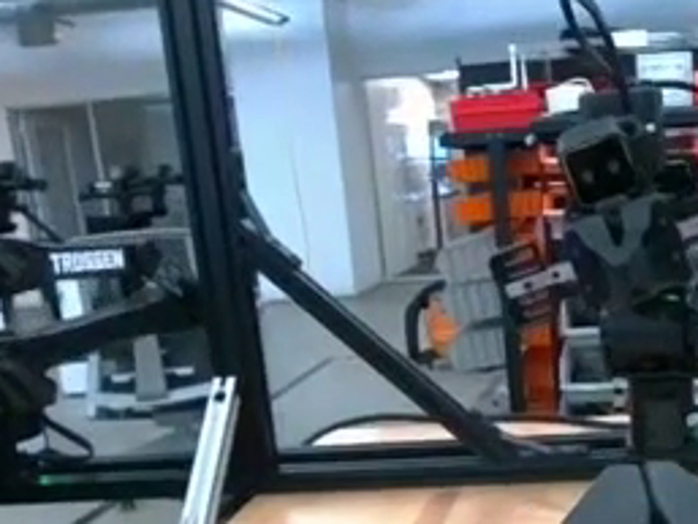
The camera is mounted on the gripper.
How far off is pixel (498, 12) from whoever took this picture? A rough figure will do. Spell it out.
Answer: Four hundred ninety-nine centimetres.
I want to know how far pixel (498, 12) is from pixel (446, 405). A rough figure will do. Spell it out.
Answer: Four hundred fifty-eight centimetres.
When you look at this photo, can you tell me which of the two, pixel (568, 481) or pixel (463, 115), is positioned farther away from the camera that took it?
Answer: Pixel (463, 115).
